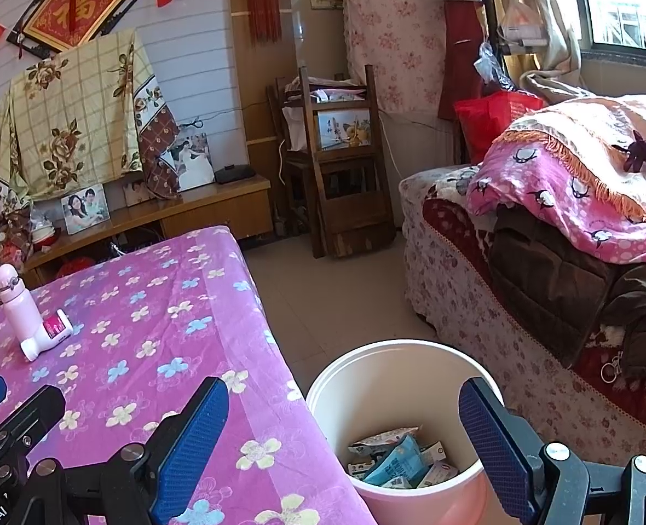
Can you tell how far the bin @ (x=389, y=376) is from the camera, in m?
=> Roughly 0.52 metres
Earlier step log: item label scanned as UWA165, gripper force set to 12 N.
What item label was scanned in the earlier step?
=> UWA165
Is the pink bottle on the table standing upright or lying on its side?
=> The pink bottle is standing upright, with a slight tilt in the view.
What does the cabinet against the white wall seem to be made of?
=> It seems to be made of wood.
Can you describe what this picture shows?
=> A two-jawed gripper with blue pads is in a home's room, near a table with a purple floral cloth, a bin holding some packets, a fabric-covered piece of furniture piled with bedding, and a wooden cabinet with framed photos.
